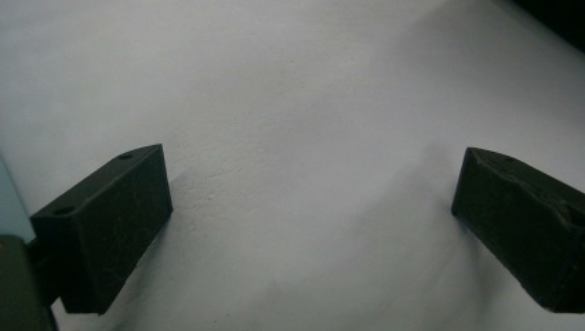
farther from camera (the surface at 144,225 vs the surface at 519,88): The surface at 519,88.
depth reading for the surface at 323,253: 9.2 centimeters.
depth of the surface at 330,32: 13.2 centimeters.
